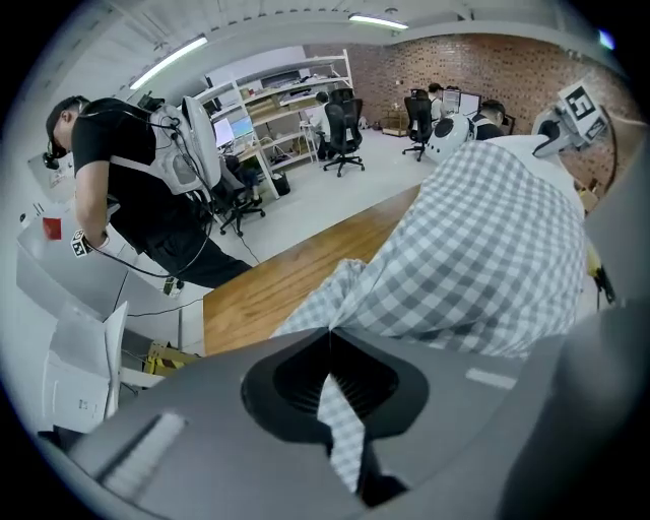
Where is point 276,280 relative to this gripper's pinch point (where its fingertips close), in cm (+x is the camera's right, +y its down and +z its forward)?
(-11.1, 0.1, 18.6)

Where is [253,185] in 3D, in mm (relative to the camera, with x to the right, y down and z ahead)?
(-939, -852, 1736)

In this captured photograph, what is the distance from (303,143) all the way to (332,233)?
270.6 centimetres

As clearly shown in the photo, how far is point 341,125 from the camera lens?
60.34 inches

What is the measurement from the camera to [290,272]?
303mm

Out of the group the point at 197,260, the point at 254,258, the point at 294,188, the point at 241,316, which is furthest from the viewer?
the point at 294,188

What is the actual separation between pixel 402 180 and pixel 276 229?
1.591 metres

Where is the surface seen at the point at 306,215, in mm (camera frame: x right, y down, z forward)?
(-230, -388, 1560)

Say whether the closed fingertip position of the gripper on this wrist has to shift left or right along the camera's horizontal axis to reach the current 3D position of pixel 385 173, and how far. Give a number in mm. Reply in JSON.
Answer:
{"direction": "right", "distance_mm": 745}

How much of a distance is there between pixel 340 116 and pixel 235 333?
213.0 centimetres

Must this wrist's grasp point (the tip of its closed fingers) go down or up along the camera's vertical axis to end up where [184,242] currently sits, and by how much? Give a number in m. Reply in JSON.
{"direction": "up", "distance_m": 0.092}

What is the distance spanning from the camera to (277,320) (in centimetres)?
24.8

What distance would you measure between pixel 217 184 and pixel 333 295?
1.598 m

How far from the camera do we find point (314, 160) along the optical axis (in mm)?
2490

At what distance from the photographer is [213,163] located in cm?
48.0

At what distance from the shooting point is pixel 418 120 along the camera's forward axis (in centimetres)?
158.5

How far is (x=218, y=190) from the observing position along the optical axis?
4.047 feet

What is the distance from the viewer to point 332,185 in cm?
184.8

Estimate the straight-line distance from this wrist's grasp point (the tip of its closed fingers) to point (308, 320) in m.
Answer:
0.124

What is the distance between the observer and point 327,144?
1804 millimetres

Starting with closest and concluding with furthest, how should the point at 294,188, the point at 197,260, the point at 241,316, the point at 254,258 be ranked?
the point at 241,316 < the point at 197,260 < the point at 254,258 < the point at 294,188

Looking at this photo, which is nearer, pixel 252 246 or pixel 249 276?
pixel 249 276

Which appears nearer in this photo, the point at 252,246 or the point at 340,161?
the point at 252,246

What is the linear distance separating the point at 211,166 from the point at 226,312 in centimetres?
56.7

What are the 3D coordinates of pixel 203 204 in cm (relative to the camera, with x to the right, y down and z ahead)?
(-130.3, -51.0, 132.1)

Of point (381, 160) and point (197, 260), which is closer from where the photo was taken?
point (197, 260)

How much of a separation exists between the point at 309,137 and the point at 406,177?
1610mm
